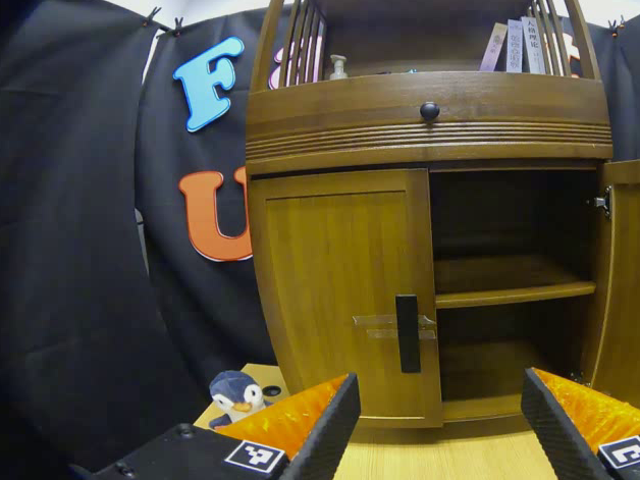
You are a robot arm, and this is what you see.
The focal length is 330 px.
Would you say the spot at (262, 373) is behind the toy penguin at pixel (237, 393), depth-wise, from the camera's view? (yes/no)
yes
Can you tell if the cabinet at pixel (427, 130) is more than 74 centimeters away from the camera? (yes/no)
no
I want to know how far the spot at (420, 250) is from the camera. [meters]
0.421 meters
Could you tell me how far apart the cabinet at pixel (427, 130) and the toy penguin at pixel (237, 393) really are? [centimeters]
56.2 centimeters
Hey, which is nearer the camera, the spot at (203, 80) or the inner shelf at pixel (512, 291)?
the inner shelf at pixel (512, 291)
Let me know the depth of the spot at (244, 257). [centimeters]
94.7 centimeters
